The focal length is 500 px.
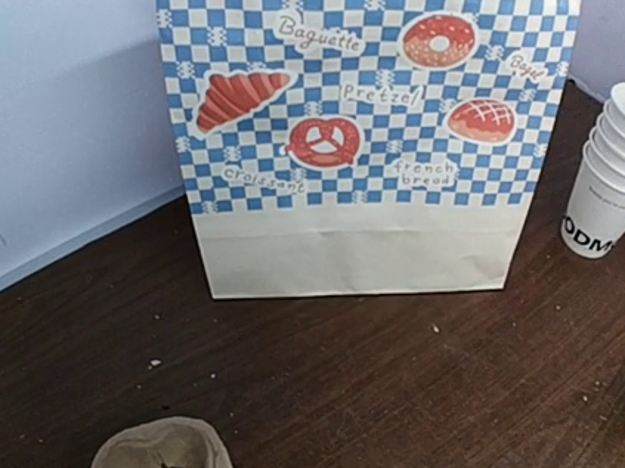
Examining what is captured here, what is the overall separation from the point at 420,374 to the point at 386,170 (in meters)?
0.17

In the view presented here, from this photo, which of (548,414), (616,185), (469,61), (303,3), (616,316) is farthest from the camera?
(616,316)

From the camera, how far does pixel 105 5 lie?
0.40m

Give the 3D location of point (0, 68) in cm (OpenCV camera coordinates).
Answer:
(-28.2, -15.1, 37.5)

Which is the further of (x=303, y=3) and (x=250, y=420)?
(x=250, y=420)

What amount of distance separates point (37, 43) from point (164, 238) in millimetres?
237

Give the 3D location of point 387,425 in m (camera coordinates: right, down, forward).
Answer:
(0.059, 0.153, 0.372)

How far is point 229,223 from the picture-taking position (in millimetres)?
395

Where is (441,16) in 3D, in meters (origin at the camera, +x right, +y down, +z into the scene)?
(0.075, -0.131, 0.272)

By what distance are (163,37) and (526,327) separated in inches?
15.21

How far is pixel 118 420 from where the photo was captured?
37.7 centimetres

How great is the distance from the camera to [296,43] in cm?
28.6

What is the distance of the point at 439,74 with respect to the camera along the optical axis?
31.0 cm

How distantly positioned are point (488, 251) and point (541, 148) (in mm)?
109

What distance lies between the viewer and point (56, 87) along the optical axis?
0.42m

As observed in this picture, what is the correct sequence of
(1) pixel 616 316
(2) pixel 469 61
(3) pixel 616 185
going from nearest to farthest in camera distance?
(2) pixel 469 61, (3) pixel 616 185, (1) pixel 616 316

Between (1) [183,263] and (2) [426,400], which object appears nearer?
(2) [426,400]

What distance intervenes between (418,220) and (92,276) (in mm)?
328

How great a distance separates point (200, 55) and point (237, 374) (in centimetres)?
25.6

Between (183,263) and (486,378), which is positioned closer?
(486,378)

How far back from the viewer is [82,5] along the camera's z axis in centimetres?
38.8

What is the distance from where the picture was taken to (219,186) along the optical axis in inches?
14.59

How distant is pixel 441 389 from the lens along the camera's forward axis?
1.286ft
